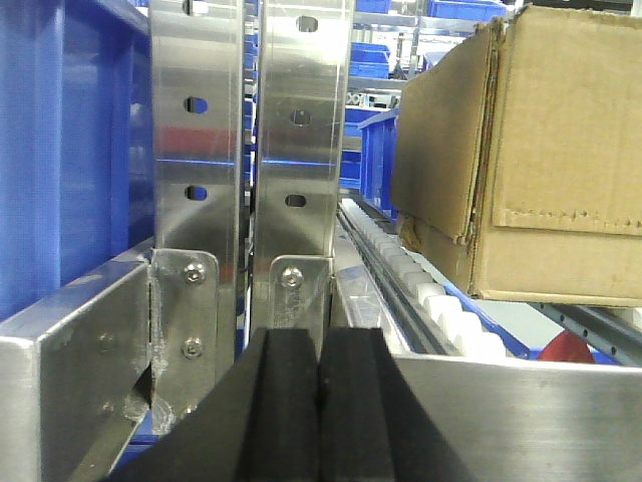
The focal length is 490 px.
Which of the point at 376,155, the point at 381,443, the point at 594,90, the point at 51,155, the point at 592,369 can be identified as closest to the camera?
the point at 381,443

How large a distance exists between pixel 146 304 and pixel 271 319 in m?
0.072

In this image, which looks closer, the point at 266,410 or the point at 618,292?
the point at 266,410

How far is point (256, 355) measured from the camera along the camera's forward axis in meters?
0.098

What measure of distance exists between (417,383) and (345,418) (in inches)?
2.91

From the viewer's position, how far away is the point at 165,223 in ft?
0.918

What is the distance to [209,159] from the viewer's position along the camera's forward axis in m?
0.270

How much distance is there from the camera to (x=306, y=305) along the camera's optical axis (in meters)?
0.295

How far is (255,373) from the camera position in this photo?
0.298 ft

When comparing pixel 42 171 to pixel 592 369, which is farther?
pixel 42 171

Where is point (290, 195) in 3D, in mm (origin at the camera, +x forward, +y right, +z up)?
(281, -11, 14)

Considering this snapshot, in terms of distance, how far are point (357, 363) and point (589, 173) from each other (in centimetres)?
29.8

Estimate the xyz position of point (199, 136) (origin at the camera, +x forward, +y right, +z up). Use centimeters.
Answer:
(26.7, -5.9, 4.5)

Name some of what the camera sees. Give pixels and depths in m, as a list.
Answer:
- plain brown corrugated box (522, 151): 0.319 m

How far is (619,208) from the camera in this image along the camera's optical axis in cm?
34.6

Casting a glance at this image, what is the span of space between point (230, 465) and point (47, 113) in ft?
0.685

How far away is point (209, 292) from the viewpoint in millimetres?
285

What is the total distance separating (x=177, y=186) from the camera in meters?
0.277
